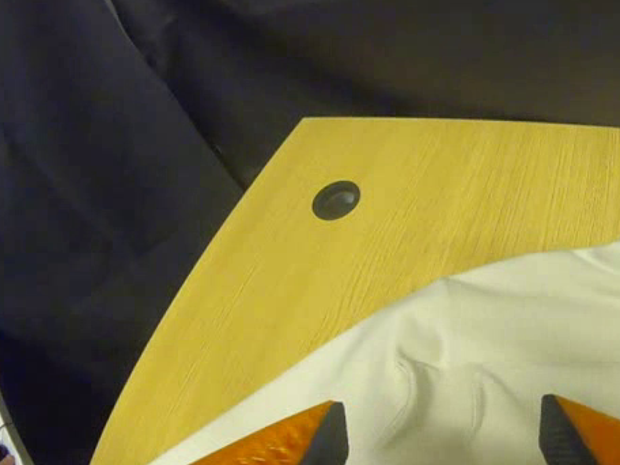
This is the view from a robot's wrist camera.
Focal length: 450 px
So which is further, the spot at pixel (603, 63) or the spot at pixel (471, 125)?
spot at pixel (471, 125)
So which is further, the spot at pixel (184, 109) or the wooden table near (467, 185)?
spot at pixel (184, 109)
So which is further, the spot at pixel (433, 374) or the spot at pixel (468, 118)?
spot at pixel (468, 118)
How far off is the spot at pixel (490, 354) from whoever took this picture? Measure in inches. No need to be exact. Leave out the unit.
11
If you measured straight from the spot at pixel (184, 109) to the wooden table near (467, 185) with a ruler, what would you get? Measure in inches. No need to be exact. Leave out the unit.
20
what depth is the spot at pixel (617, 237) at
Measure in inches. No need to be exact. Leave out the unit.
12
